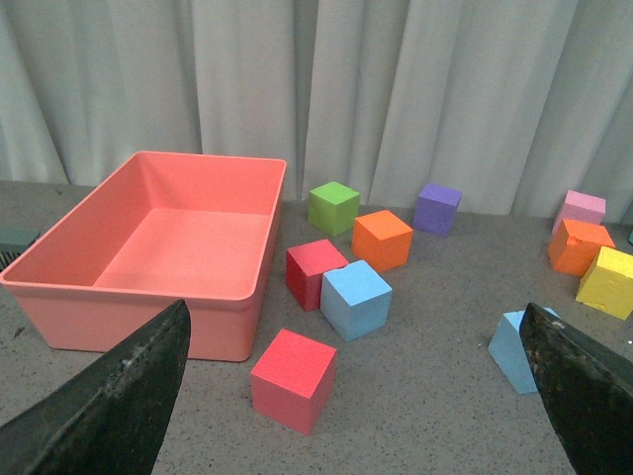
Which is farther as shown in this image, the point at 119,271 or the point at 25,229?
the point at 25,229

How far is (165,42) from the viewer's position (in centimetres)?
60.7

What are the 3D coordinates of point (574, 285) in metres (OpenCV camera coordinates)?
(0.375, 0.061, 0.569)

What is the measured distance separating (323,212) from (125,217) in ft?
0.978

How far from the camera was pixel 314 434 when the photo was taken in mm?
355

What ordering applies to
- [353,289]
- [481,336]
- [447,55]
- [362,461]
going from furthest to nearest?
1. [447,55]
2. [481,336]
3. [353,289]
4. [362,461]

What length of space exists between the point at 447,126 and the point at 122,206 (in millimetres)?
527

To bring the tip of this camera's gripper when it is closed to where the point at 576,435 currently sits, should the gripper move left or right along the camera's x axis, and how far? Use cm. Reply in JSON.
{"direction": "right", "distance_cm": 4.3}

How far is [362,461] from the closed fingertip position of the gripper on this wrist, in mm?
292

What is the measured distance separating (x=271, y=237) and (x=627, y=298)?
0.461 metres

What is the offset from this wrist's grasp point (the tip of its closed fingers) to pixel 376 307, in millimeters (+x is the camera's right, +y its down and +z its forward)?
(57, 53, 341)

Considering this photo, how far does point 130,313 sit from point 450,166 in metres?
0.556

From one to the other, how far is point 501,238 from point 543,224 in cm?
12.1

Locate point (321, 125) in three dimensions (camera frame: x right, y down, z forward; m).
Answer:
(0.010, -0.194, 0.649)

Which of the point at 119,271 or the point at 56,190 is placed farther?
the point at 56,190

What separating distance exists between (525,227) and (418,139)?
0.258 metres

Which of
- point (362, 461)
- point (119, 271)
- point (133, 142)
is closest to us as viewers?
point (362, 461)

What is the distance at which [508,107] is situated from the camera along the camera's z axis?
616mm

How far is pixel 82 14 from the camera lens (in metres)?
0.599

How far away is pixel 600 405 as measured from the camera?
0.074m

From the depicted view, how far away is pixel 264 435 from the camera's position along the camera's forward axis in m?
0.352

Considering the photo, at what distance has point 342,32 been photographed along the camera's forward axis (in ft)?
1.876

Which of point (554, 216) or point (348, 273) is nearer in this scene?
point (348, 273)

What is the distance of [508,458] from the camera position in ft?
1.141

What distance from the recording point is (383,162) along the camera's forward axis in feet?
2.221

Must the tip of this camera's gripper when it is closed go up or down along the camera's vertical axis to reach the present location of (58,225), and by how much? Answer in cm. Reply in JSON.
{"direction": "up", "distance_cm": 3.9}

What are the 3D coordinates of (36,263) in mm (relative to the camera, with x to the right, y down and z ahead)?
(-283, 20, 396)
